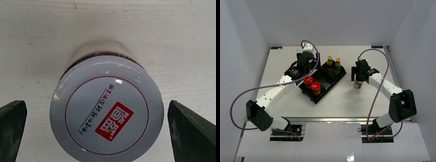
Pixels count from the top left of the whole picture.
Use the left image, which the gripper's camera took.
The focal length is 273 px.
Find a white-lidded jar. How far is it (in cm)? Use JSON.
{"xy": [108, 120], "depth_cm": 14.4}
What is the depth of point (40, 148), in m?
0.25
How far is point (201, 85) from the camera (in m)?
0.24
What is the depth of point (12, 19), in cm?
22.1
